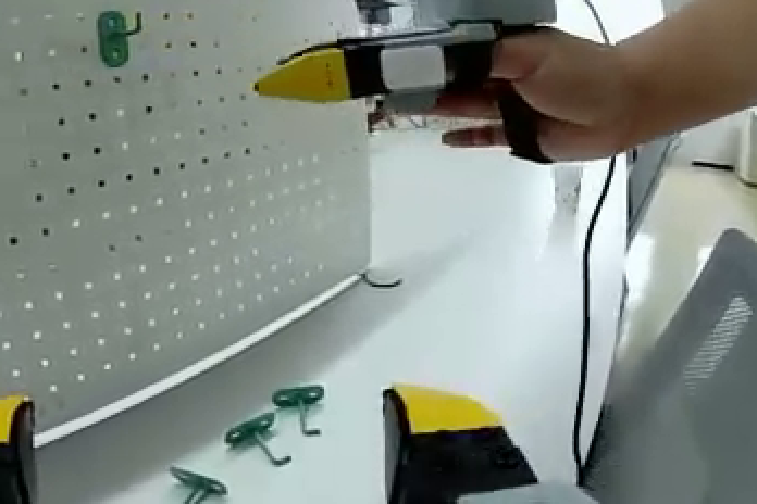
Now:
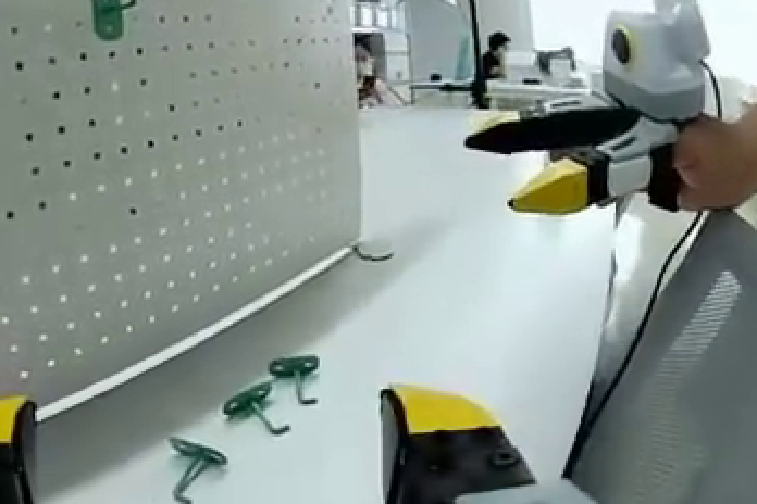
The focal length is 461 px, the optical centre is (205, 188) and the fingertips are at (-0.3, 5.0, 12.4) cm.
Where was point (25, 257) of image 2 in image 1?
[27, 283]
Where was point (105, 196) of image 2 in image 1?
[109, 223]
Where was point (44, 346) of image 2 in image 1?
[46, 371]
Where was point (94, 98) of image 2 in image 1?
[99, 125]
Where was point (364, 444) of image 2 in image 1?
[366, 464]
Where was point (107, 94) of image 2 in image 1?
[112, 120]
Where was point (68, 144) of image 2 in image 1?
[72, 171]
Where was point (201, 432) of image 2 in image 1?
[202, 462]
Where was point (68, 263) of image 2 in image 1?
[72, 290]
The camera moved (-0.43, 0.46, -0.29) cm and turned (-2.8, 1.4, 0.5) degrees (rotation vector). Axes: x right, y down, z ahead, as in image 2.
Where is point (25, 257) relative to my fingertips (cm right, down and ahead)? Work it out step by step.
Match in image 1: (27, 283)
Lens distortion: small
Corrected for the turn = (27, 283) rotated by (2.8, -1.4, -0.5) degrees = (16, 262)
Disparity in x = 16 - 25 = -9 px, too small to triangulate
Depth: about 32.2 cm
Right of the camera: about -13.4 cm
Down from the camera: about 5.1 cm
Offset = (right, down, depth) - fingertips = (-13.4, 5.1, 32.2) - (-0.3, 5.0, 12.4) = (-13.1, 0.1, 19.8) cm
Between the fingers? no
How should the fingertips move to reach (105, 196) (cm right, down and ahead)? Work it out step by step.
Match in image 1: (109, 223)
Lens distortion: small
Corrected for the turn = (109, 223) rotated by (2.8, -1.4, -0.5) degrees = (98, 201)
Disparity in x = 98 - 105 = -7 px, too small to triangulate
Depth: about 36.0 cm
Right of the camera = (x - centre x) * depth / focal length = (105 - 205) * 36.0 / 461 = -7.8 cm
Down from the camera = (y - centre y) * depth / focal length = (196 - 188) * 36.0 / 461 = 0.6 cm
Offset = (right, down, depth) - fingertips = (-7.8, 0.6, 36.0) - (-0.3, 5.0, 12.4) = (-7.5, -4.4, 23.6) cm
Between the fingers? no
